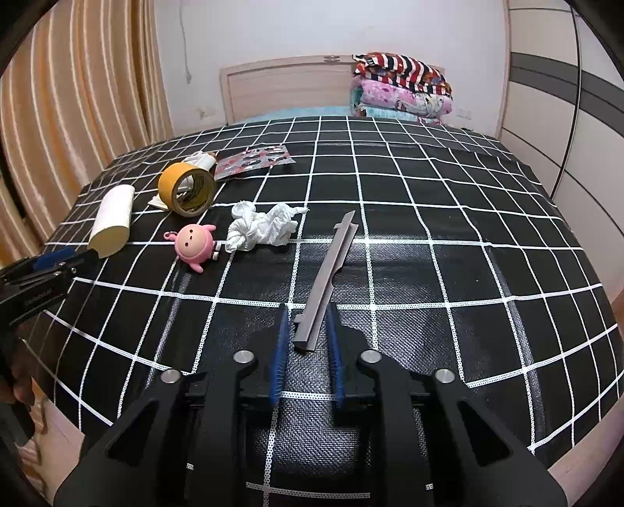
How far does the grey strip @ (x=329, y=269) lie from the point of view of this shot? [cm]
14.8
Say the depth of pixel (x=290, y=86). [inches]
59.7
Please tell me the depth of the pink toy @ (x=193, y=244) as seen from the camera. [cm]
14.8
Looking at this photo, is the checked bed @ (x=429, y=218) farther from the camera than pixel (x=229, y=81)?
no
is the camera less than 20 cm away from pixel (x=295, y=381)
yes
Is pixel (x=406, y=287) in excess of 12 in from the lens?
no
